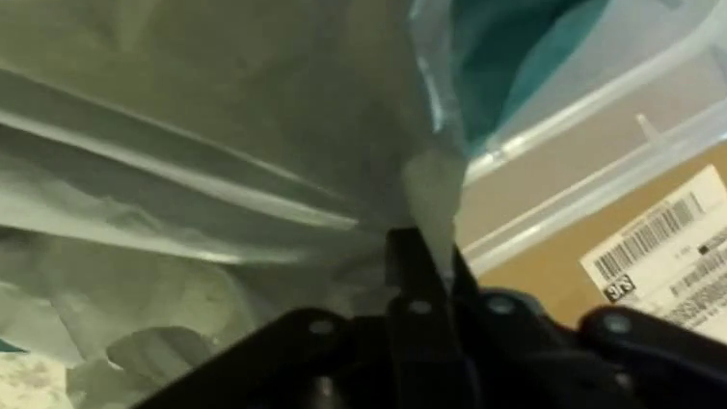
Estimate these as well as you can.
Along the camera's viewing axis, the point at (x=426, y=256) is 154 mm out.
From where the picture was taken, the point at (x=532, y=316) is about 130 mm away.
The distance of the point at (x=557, y=259) from the point at (x=520, y=353) is about 371 mm.
In this image, the depth of the point at (x=639, y=390) is roughly 118 mm.
The camera is separated from the point at (x=666, y=332) by 125 mm.
